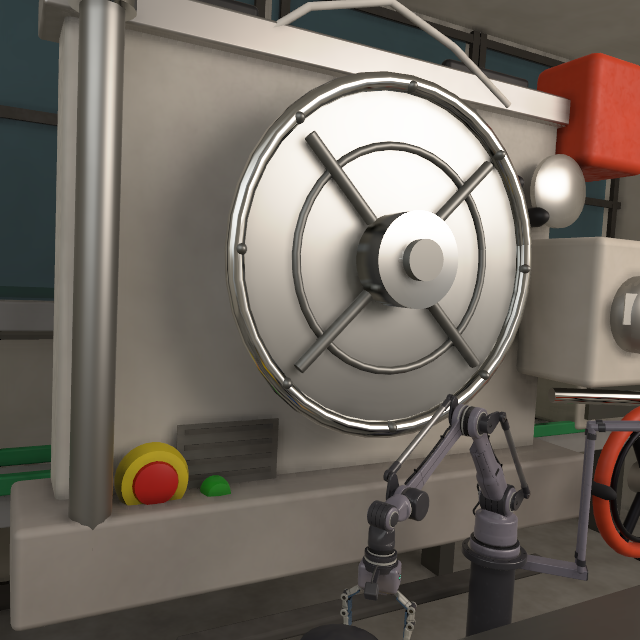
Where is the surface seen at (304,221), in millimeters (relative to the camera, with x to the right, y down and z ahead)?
(-39, -250, 1530)

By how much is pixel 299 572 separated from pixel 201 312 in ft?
2.557

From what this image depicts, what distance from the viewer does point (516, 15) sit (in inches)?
139.99

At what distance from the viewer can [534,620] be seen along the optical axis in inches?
60.26

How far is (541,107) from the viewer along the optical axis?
2.135 metres

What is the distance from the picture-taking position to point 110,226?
138.5 centimetres

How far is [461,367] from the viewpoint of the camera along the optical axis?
6.015ft

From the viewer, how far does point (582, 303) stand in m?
1.989

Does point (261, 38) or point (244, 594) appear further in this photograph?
point (244, 594)

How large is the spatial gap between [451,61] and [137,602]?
6.236ft

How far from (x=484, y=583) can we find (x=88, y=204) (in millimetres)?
1362

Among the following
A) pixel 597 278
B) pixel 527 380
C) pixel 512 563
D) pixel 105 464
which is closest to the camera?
pixel 105 464

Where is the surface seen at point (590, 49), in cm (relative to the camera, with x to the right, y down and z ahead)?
(179.7, -179.7, 400.1)

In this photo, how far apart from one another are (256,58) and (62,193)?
2.127ft

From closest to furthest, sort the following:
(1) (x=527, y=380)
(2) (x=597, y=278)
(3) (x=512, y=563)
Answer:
(3) (x=512, y=563) < (2) (x=597, y=278) < (1) (x=527, y=380)

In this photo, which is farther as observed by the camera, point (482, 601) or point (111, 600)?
point (482, 601)

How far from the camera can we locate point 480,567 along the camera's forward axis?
158.0cm

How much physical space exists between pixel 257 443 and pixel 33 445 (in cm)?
157.9

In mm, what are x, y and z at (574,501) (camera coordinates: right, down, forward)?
(931, 664, 2202)

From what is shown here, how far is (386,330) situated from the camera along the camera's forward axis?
1695mm

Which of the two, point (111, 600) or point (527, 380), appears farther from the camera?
point (527, 380)

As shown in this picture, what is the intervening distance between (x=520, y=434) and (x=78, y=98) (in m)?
1.852

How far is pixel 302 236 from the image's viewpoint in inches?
60.43
